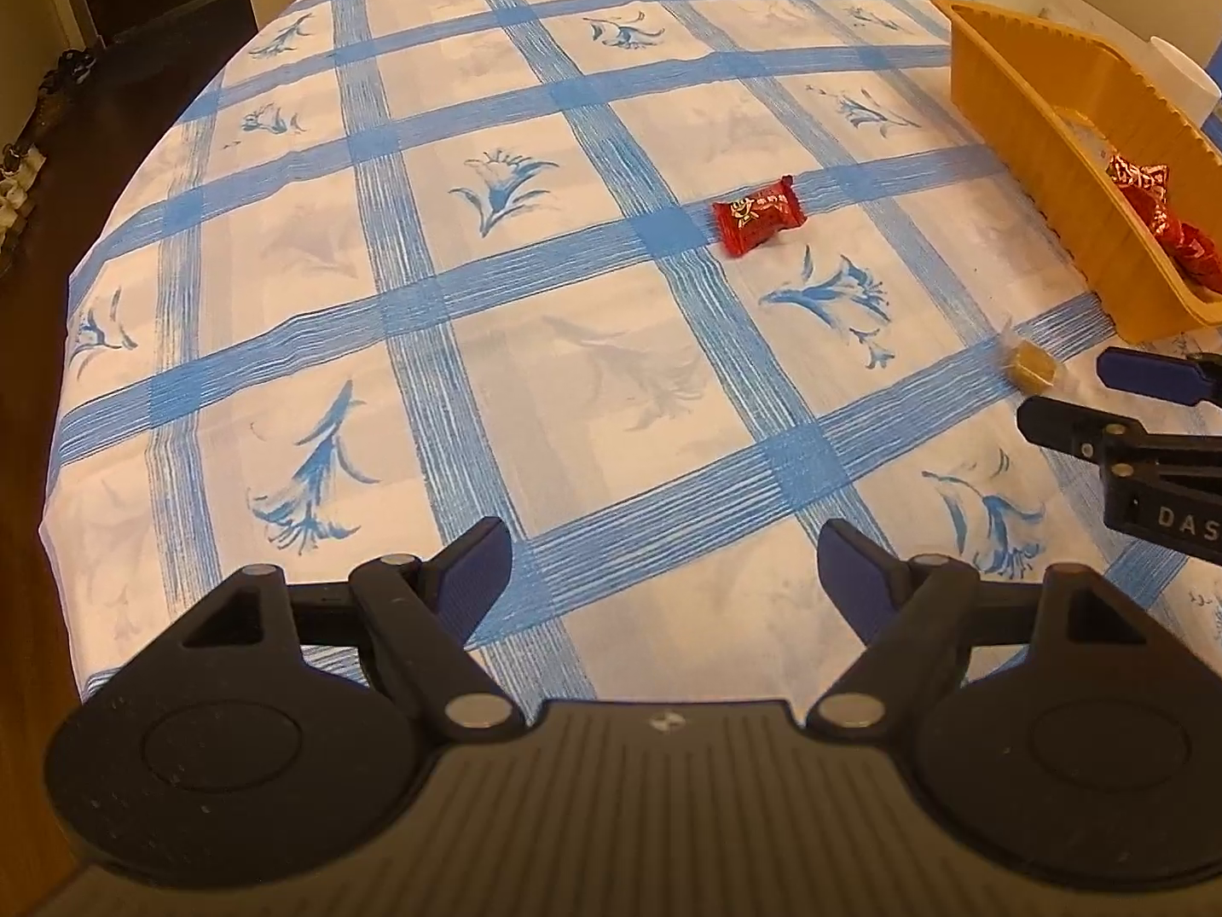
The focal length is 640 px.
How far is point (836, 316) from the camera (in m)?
0.261
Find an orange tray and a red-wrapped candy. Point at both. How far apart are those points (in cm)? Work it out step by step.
Orange tray: at (1063, 70), depth: about 38.5 cm
Red-wrapped candy: at (769, 209), depth: about 26.4 cm
Difference in the image plane: about 31.6 cm
Depth difference = 38.5 - 26.4 = 12.1 cm
Distance = sqrt(difference in the image plane^2 + depth difference^2) = sqrt(31.6^2 + 12.1^2) = 33.8 cm
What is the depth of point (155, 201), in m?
0.260
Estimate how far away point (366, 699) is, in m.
0.057
